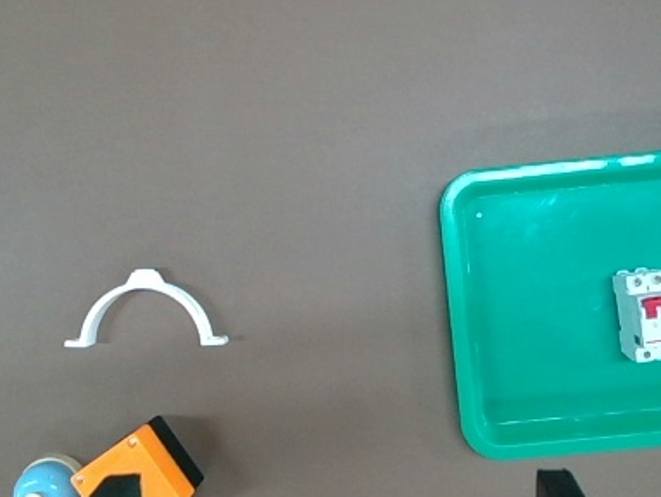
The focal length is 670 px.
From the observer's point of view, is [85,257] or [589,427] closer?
[589,427]

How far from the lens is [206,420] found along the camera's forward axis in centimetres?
65.4

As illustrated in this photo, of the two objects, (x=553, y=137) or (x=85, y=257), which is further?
(x=85, y=257)

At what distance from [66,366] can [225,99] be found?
0.30m

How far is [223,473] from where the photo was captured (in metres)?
0.65

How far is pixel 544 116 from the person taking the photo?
607 millimetres

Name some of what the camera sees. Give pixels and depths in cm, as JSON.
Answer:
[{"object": "breaker", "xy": [649, 314], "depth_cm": 53.7}]

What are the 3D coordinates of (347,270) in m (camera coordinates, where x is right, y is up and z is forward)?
(0.017, -0.020, 0.633)

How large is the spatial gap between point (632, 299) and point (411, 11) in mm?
330

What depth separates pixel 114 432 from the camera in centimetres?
66.4

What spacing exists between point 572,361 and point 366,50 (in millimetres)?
350

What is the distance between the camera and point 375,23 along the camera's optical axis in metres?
0.62

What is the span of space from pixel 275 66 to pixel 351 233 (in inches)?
6.83

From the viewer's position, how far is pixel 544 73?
60.5cm

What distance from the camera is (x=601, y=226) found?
0.60 m

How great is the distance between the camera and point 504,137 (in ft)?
2.01

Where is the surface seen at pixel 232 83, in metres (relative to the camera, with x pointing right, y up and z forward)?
(-0.092, 0.156, 0.640)
